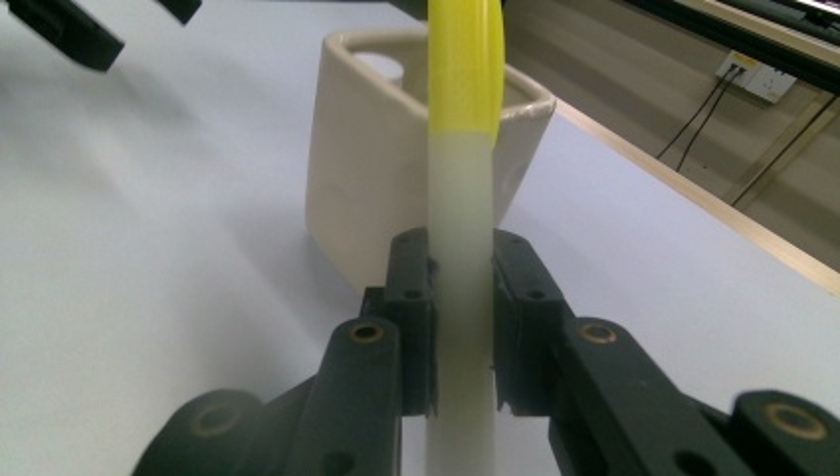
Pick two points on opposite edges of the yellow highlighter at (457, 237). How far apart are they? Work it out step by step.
Real size: about 1.3 cm
Opposite edges: (429, 237), (491, 238)
Apparent size = sqrt((491 - 429)^2 + (238 - 237)^2) = 62 px
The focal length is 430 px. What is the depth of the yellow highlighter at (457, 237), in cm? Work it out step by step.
Depth = focal length * real size / apparent size = 430 * 1.3 / 62 = 9.0 cm
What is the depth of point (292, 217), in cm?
24.5
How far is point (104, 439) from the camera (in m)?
0.14
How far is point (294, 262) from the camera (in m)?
0.22
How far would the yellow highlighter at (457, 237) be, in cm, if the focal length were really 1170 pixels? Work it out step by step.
Depth = focal length * real size / apparent size = 1170 * 1.3 / 62 = 24.5 cm
